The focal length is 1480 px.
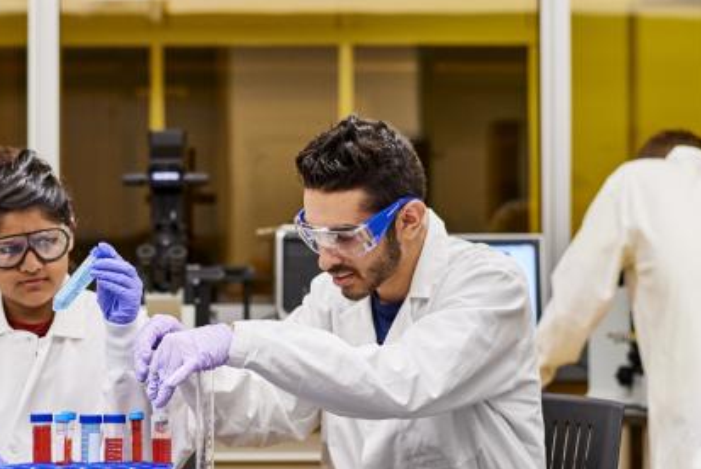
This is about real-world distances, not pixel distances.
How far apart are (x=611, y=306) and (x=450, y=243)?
1918mm

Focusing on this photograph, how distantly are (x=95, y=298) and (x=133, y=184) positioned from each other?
4.84 ft

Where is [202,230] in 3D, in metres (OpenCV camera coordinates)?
(-0.79, -0.02, 7.86)

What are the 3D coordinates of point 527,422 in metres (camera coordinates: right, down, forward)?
(0.33, 0.35, 2.75)

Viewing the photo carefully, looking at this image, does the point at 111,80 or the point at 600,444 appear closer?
the point at 600,444

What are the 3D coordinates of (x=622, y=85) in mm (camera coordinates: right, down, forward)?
(1459, -797, 8107)

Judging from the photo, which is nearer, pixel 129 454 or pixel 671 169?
pixel 129 454

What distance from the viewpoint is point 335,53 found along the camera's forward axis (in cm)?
894

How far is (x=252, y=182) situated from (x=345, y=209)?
595cm

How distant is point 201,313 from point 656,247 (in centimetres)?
133

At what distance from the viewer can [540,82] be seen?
5.21m

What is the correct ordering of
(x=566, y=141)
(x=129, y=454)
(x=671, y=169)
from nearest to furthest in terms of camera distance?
(x=129, y=454)
(x=671, y=169)
(x=566, y=141)

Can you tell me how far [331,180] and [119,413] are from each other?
58 centimetres

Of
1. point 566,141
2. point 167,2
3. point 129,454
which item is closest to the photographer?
point 129,454

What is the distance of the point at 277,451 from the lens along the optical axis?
4.38 m

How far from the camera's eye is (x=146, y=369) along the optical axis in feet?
8.17

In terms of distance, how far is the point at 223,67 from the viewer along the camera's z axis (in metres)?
8.84

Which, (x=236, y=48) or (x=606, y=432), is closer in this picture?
(x=606, y=432)

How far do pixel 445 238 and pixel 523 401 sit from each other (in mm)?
345

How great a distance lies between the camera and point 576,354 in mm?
4320

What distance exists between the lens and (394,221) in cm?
274

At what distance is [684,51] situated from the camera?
8.10 metres

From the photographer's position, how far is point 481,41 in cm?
840
